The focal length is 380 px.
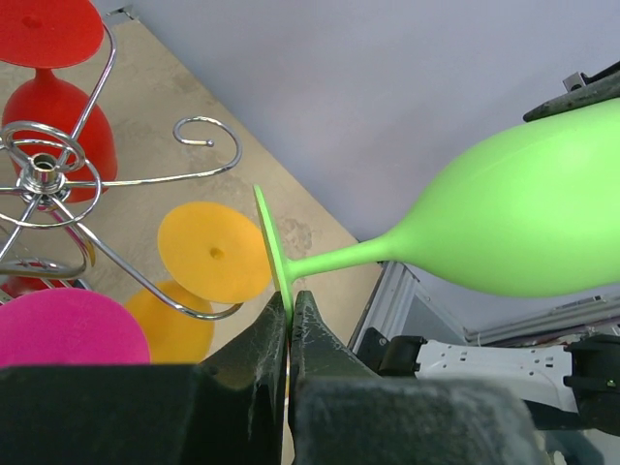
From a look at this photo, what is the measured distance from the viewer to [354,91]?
26.06 inches

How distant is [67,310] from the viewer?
173 mm

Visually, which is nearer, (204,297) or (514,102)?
(204,297)

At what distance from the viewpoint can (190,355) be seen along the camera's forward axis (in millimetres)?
275

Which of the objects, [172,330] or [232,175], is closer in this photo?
[172,330]

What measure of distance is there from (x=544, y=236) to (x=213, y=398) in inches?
5.63

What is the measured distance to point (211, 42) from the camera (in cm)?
71.5

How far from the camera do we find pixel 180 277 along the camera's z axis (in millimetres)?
210

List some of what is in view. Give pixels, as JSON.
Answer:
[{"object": "wine glass rack", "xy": [44, 174]}]

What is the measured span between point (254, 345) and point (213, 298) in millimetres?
131

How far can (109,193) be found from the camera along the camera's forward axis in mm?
550

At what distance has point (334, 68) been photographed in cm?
65.1

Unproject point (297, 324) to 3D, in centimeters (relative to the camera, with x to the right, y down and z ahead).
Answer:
(-0.5, 2.5, 10.6)

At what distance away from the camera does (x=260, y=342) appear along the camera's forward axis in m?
0.092

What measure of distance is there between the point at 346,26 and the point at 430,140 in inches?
9.27

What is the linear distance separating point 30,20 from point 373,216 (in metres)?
0.662

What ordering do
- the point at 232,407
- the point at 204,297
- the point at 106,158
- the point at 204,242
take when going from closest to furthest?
1. the point at 232,407
2. the point at 204,297
3. the point at 204,242
4. the point at 106,158

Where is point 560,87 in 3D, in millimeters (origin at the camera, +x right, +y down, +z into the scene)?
(350, -211, 532)
